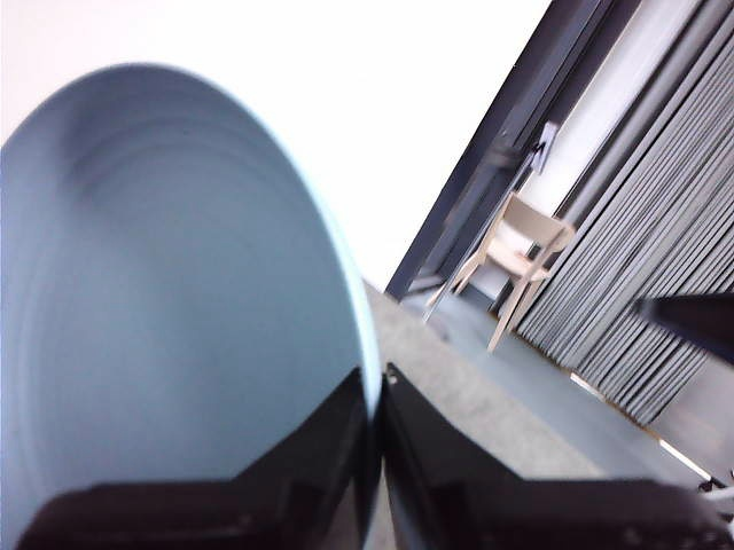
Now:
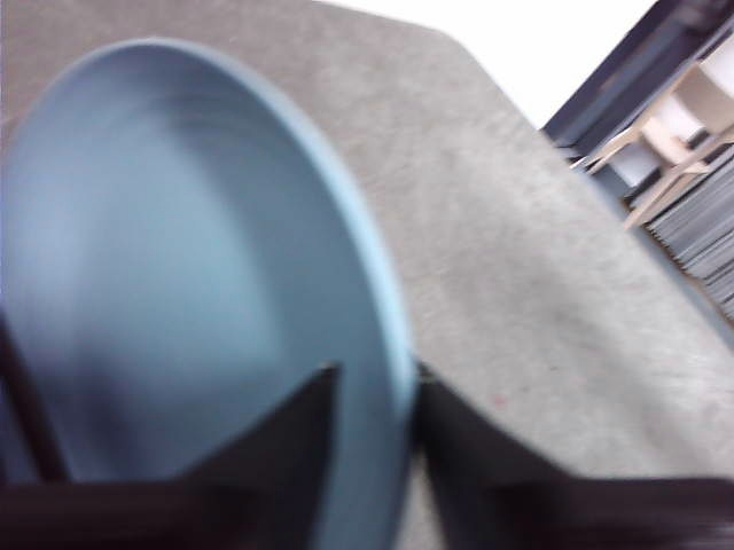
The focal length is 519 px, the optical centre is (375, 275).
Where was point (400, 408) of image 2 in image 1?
moved
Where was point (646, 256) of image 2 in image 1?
[484, 381]
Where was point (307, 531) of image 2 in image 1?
on the gripper
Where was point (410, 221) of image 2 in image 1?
hidden
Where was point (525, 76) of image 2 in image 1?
[365, 237]
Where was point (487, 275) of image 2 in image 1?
hidden
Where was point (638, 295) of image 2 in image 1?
[480, 420]
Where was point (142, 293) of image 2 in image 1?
out of view
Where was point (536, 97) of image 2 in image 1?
[380, 251]
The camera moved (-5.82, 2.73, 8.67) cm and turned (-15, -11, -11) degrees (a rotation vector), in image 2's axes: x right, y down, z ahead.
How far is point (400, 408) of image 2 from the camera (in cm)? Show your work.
Same point in image 1: it moved, so can't triangulate
Estimated depth ≈ 12.5 cm
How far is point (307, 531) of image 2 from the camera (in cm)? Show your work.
Same point in image 1: it moves with the camera, so can't triangulate
Estimated depth ≈ 10.2 cm
